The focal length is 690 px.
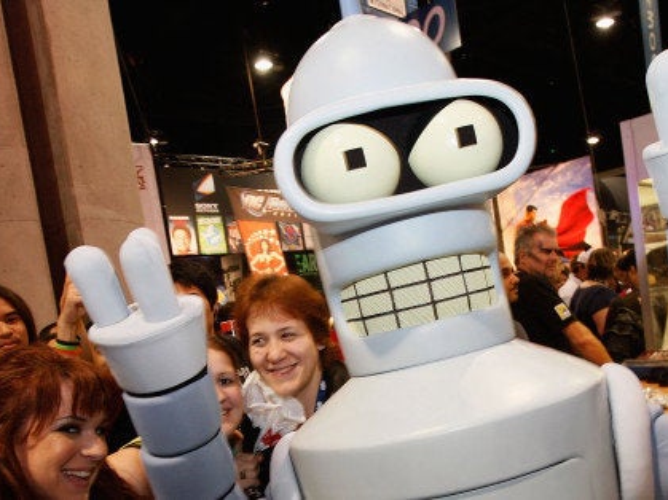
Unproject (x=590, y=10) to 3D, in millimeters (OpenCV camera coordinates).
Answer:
(3326, -3108, 8904)

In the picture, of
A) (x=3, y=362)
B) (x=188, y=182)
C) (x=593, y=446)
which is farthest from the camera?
(x=188, y=182)

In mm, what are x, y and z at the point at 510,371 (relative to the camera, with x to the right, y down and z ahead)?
(271, 187, 1056)

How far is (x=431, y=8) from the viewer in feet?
9.48

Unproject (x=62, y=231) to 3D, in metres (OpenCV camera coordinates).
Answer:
(-1.21, -0.08, 3.12)

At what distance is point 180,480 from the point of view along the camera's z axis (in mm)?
1083

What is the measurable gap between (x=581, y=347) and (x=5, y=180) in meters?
2.62

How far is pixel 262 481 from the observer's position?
1616 millimetres

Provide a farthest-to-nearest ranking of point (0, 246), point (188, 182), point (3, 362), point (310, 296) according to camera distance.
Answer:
1. point (188, 182)
2. point (0, 246)
3. point (310, 296)
4. point (3, 362)

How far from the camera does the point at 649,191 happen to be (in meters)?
4.50

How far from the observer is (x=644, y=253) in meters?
4.52

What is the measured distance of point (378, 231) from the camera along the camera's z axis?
1.10 metres

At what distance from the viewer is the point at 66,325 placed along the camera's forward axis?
2.08m

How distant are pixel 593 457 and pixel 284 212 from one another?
24.5ft

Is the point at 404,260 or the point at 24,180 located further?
the point at 24,180

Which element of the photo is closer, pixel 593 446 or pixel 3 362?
pixel 593 446

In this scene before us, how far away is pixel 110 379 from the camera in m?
1.84

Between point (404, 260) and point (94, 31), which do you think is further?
point (94, 31)

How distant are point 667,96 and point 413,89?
356mm

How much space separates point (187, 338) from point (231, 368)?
2.74 feet

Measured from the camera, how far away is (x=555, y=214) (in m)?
8.83

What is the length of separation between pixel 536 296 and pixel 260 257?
5.13 metres

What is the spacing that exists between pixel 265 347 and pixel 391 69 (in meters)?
0.95
